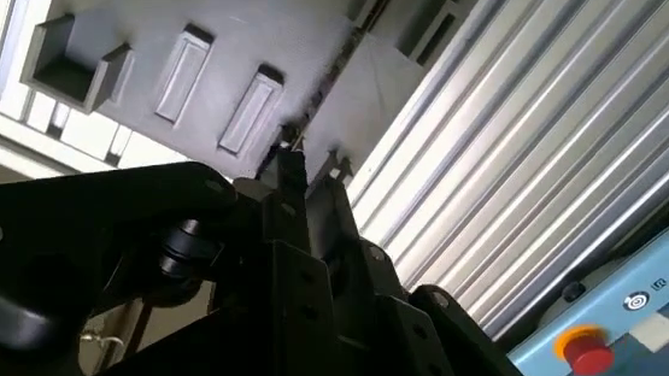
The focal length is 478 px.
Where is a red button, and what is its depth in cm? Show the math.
Location: (589, 346)
Endpoints: (578, 336), (599, 373)
Span in the image = √((599 − 578)² + (373 − 336)²) = 43 px
True span ≈ 3.0 cm
Depth = focal length × true span ÷ span in the image = 478 × 3.0 ÷ 43 = 33.3 cm
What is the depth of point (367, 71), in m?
0.283
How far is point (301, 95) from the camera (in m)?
0.289
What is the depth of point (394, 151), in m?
0.317
